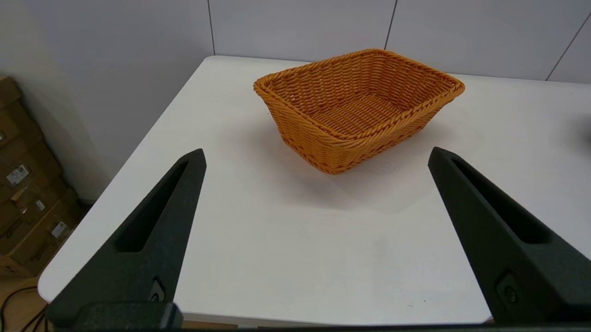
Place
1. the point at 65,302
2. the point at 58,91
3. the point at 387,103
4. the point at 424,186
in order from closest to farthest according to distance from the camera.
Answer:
the point at 65,302 < the point at 424,186 < the point at 387,103 < the point at 58,91

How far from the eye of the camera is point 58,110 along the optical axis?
924mm

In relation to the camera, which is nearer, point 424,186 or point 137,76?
point 424,186

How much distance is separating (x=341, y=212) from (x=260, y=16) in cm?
50.7

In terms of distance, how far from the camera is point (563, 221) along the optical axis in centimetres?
38.3

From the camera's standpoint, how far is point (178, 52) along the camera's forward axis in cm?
71.6

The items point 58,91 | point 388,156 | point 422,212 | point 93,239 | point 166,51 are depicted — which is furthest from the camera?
point 58,91

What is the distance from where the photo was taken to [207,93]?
0.560 meters

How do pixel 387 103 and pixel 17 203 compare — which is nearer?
pixel 387 103

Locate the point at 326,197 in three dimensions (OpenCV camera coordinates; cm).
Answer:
(3.4, 3.5, 38.3)

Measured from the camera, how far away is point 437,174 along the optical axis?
120 mm

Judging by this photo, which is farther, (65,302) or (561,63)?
(561,63)

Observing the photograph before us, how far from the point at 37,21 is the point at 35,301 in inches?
33.49

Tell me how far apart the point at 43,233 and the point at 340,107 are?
3.711 feet

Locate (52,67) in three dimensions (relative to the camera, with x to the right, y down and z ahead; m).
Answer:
(-0.695, -0.288, 0.828)

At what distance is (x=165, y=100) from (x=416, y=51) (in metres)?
0.654

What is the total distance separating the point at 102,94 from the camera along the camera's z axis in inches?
31.54

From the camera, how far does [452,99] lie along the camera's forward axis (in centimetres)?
42.9

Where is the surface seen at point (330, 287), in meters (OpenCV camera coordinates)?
(0.030, 0.116, 0.291)

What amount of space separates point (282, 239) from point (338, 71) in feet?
1.048

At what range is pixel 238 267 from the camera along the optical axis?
0.300 metres

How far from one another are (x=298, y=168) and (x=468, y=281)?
24.1 centimetres

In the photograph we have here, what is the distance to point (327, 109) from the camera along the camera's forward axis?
53.1 centimetres
